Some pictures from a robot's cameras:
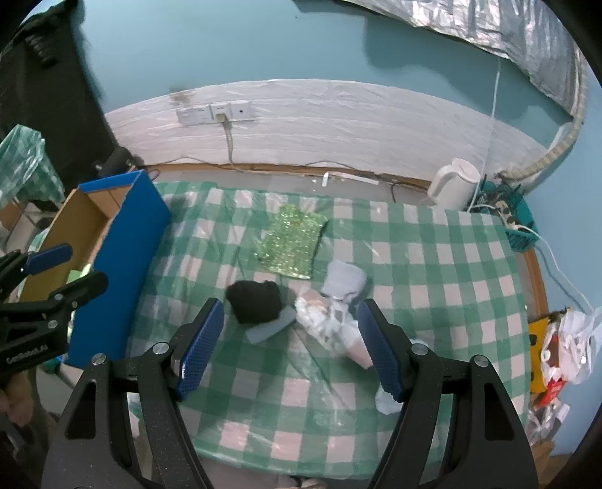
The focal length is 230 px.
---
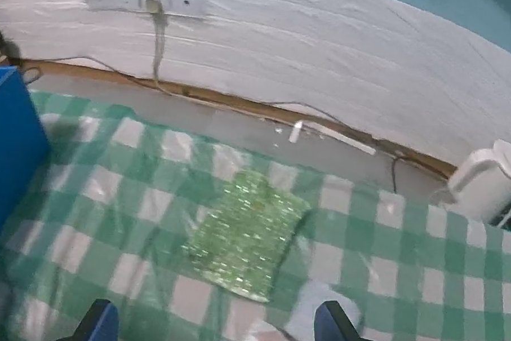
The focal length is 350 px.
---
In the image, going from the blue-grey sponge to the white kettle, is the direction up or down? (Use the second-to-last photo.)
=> up
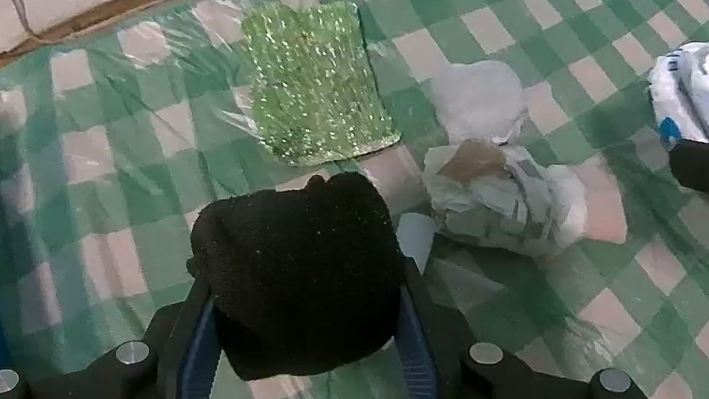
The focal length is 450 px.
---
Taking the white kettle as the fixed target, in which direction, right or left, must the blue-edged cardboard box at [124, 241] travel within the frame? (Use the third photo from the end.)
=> right
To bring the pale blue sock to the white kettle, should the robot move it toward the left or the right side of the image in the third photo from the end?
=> right
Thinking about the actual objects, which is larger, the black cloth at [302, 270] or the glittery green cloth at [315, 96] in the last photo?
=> the glittery green cloth
